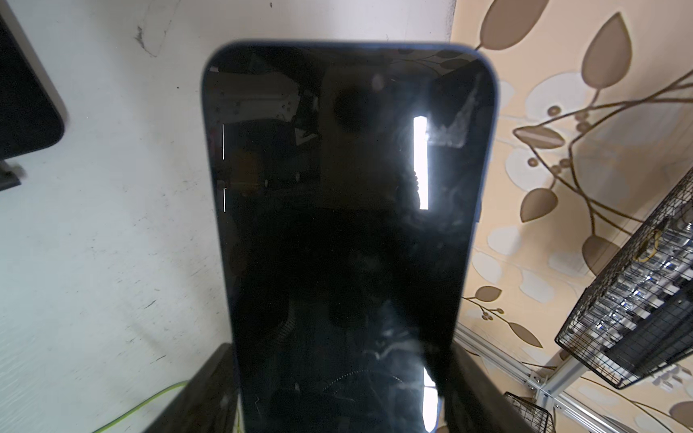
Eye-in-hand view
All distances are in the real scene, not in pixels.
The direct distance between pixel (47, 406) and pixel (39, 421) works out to 0.4 inches.
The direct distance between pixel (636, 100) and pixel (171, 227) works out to 22.7 inches.
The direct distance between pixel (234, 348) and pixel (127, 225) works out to 6.1 inches.
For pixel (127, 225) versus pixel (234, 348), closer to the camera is pixel (234, 348).
